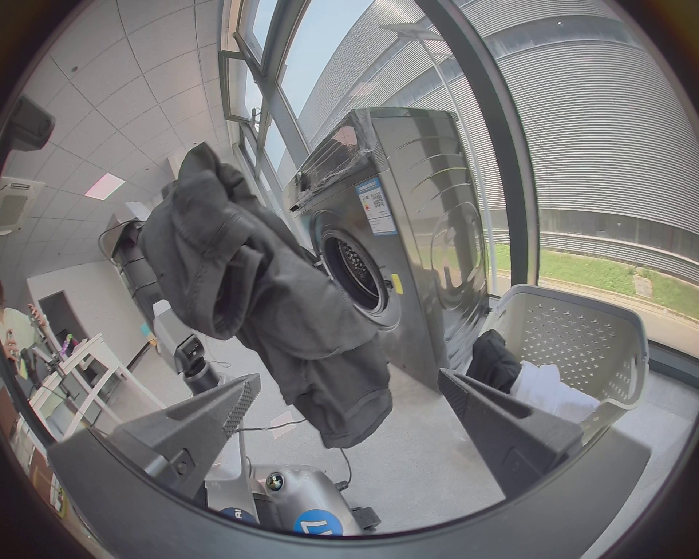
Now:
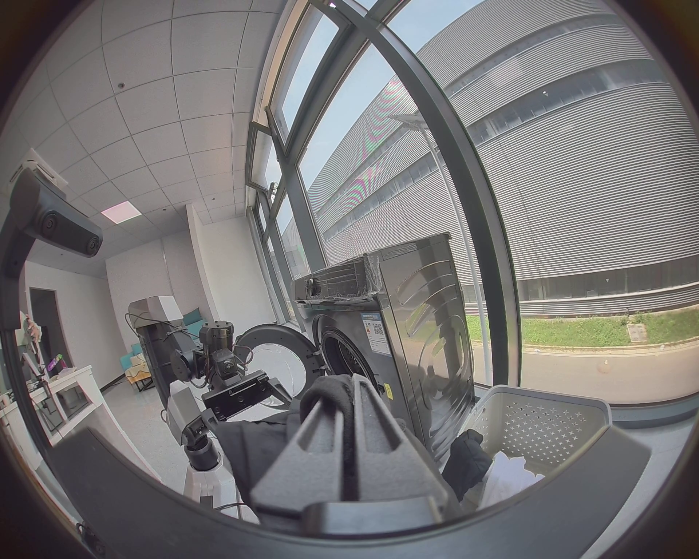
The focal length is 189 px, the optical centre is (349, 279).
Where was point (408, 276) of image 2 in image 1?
[406, 141]
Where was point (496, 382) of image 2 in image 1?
[516, 283]
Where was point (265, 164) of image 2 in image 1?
[244, 93]
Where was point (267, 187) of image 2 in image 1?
[249, 116]
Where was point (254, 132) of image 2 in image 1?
[225, 61]
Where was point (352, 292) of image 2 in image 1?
[342, 161]
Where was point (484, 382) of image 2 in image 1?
[497, 294]
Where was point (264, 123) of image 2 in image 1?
[235, 49]
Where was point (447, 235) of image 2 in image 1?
[453, 114]
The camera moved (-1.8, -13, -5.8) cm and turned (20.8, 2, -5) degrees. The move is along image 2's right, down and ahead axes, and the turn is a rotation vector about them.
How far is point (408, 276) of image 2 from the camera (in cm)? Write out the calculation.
In image 1: (406, 141)
Lens distortion: too large to triangulate
Estimated depth ≈ 46.3 cm
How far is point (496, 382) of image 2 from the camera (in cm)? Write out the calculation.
In image 1: (516, 283)
Lens distortion: too large to triangulate
Estimated depth ≈ 55.9 cm
